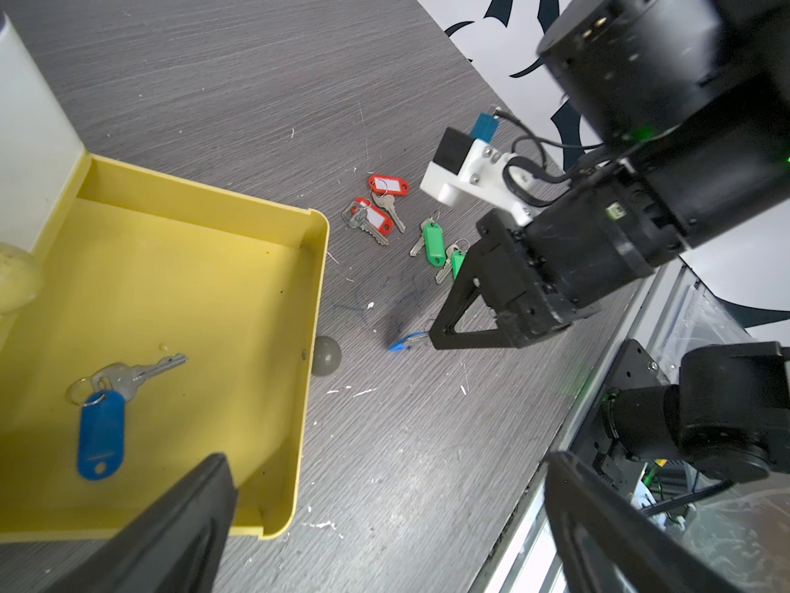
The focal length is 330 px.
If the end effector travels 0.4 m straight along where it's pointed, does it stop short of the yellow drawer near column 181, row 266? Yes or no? No
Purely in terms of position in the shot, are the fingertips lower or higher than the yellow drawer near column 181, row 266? Lower
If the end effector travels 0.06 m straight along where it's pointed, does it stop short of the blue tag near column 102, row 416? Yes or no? Yes
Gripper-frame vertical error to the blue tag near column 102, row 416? Down: 7.7 cm
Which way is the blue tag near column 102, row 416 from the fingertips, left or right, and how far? Left: 17.9 cm
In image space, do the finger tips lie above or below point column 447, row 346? Below
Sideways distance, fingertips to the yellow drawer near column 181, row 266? Left: 16.1 cm
